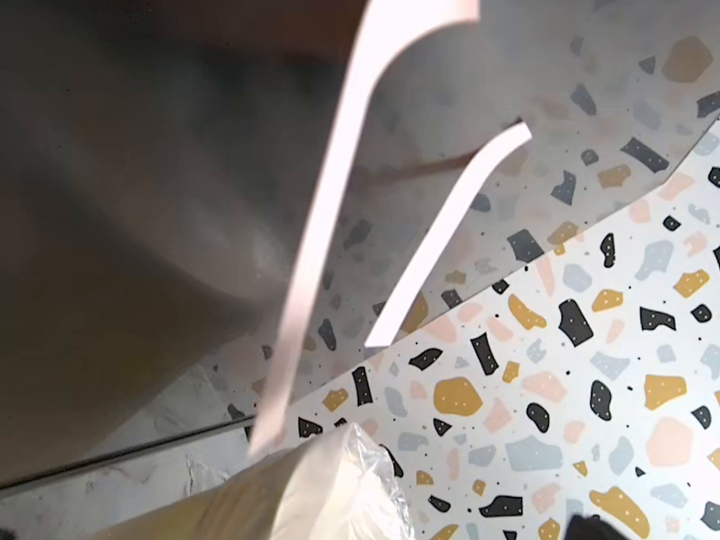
Is point [507, 400] more distant from the camera than 2 m? Answer: No
Is point [449, 510] more distant from the camera than 0.4 m? Answer: Yes
Is point [651, 304] more distant from the camera than 0.5 m? Answer: Yes
Is point [517, 442] more distant from the camera than 0.34 m? Answer: Yes
Is point [420, 379] more distant from the camera than 1.5 m? Answer: No
